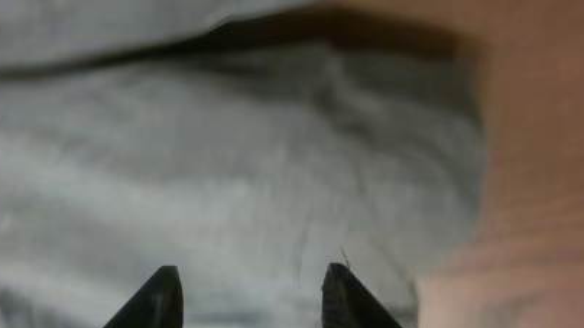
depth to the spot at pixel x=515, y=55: 19.9cm
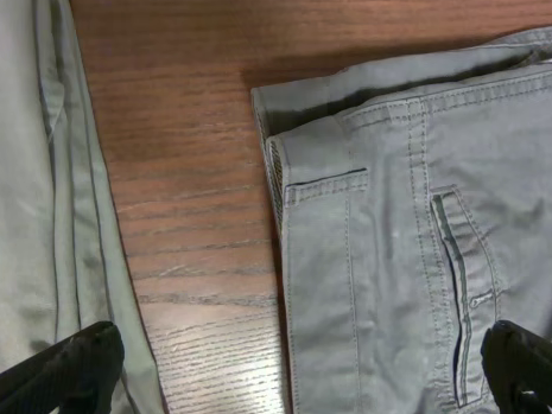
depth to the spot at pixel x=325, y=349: 21.4cm
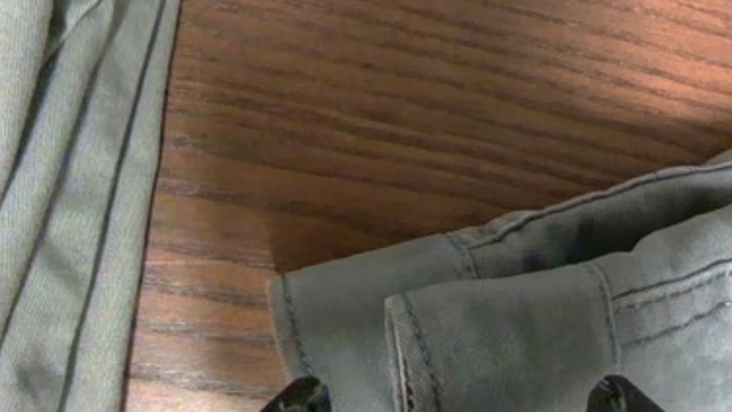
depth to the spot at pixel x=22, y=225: 12.3cm
